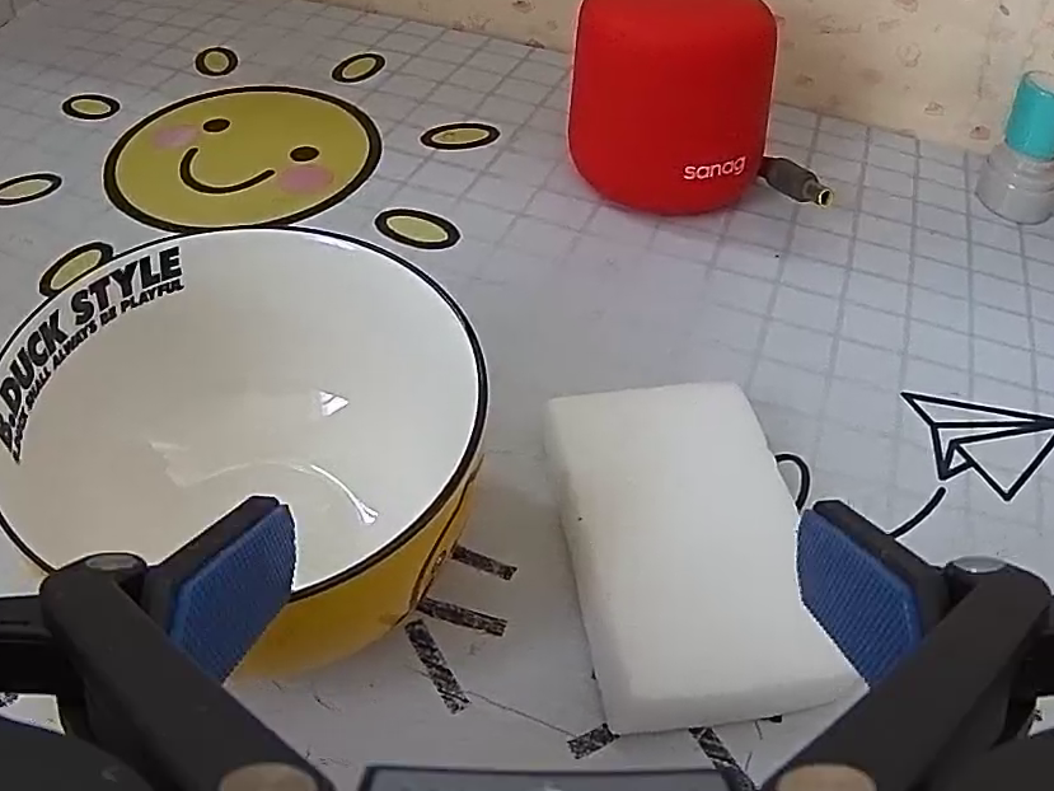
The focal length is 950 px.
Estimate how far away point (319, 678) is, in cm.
21.1
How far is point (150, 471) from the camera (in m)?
0.23
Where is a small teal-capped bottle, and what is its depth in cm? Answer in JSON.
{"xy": [1034, 145], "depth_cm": 37.3}
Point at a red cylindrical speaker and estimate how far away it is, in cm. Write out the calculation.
Position in the image: (671, 107)
Opposite edges: (572, 83), (769, 101)
Span in pixels = sqrt((769 - 572)^2 + (101 - 83)^2) = 198 px
Real span ≈ 7.5 cm
Depth = focal length * real span / span in pixels = 950 * 7.5 / 198 = 36.0 cm
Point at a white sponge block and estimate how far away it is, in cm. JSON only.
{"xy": [697, 552], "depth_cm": 22.6}
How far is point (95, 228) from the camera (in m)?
0.34
